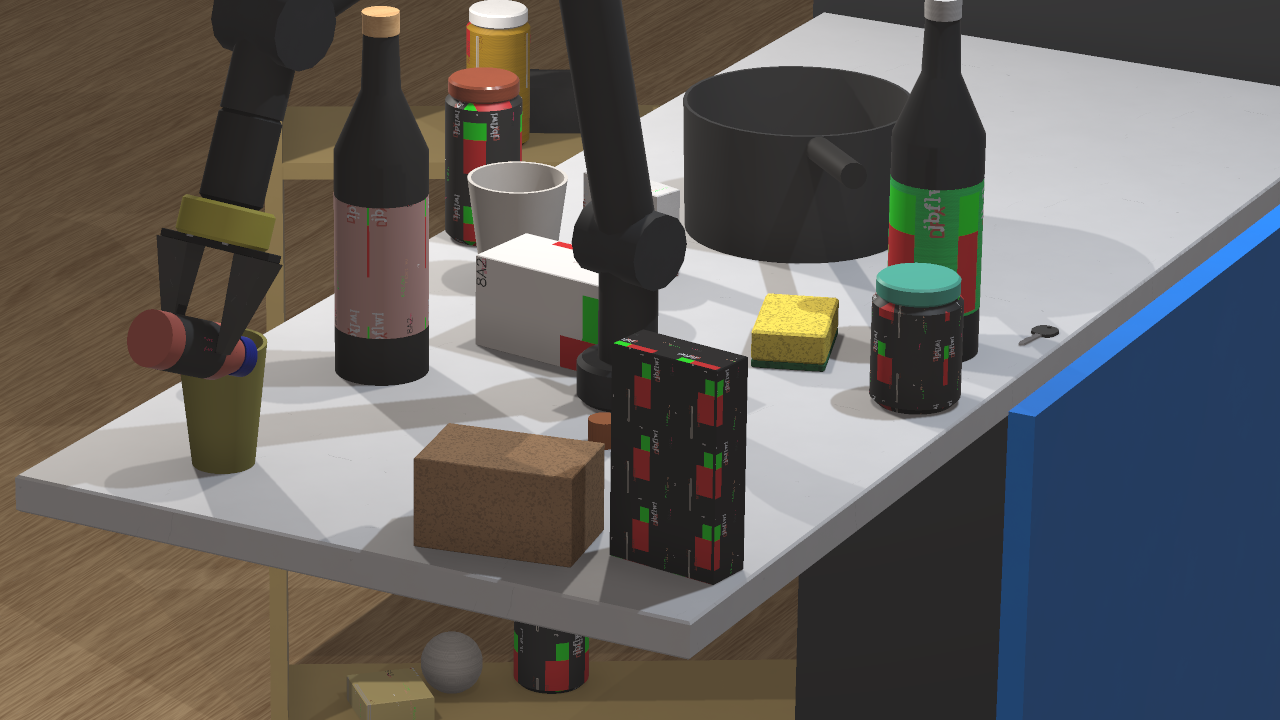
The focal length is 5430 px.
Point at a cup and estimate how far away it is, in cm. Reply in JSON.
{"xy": [225, 416], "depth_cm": 414.1}
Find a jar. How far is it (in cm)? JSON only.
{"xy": [477, 137], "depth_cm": 462.6}
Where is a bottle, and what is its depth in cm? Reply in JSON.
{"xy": [186, 346], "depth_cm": 390.9}
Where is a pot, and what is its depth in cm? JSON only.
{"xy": [790, 163], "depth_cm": 460.2}
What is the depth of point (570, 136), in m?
5.60
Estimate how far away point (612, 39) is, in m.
4.17
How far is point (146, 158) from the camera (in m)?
7.59
